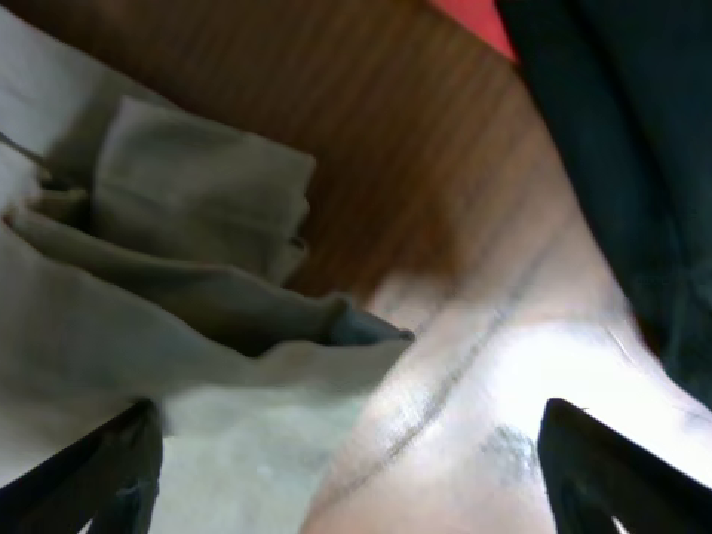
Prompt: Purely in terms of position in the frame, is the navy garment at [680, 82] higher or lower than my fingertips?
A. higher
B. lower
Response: A. higher

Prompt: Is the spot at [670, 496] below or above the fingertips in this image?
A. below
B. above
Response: A. below

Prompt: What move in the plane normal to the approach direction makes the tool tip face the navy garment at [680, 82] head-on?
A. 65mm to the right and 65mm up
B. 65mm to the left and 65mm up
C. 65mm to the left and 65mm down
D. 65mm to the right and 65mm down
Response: A. 65mm to the right and 65mm up

